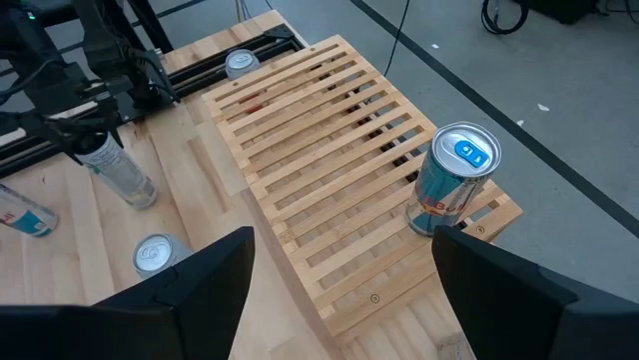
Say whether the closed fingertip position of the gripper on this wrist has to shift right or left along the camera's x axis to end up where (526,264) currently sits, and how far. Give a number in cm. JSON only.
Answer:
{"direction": "right", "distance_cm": 3.9}

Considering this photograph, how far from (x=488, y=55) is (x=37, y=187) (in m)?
2.25

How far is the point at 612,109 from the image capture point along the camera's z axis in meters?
1.69

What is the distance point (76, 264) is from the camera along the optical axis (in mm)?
561

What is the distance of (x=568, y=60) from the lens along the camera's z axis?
189.9cm

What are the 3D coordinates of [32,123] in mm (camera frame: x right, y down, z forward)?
(-387, -81, 437)

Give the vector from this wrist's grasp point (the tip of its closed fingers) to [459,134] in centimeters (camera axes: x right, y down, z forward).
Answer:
(10.4, -5.7, 14.8)

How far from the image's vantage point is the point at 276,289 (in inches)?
20.17

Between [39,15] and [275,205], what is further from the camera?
[39,15]

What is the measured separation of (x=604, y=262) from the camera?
4.278 feet

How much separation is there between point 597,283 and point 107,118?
1.71 metres

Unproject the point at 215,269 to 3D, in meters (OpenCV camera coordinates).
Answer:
(-0.023, 0.020, 0.073)

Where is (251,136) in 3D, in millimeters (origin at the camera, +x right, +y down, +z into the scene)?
(-91, -65, 456)

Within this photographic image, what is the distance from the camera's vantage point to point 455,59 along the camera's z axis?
6.497 ft

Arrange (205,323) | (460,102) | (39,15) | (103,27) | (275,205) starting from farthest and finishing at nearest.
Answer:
(460,102) → (103,27) → (39,15) → (275,205) → (205,323)

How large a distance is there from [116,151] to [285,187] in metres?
0.30

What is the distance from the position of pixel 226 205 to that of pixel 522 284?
1.872 feet

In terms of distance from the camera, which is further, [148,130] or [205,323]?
[148,130]

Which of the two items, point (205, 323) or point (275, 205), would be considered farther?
point (275, 205)

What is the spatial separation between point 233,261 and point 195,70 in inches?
31.69

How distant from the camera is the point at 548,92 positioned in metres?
1.79

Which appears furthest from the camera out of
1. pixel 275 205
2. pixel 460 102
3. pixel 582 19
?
pixel 582 19

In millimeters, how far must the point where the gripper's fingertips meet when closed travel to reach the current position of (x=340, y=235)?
266

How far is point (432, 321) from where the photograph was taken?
18.52 inches

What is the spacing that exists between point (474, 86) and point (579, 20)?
96.0 centimetres

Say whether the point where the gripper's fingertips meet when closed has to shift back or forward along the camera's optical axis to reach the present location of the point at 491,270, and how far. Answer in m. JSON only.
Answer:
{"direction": "back", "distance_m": 0.032}

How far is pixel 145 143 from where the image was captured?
694 mm
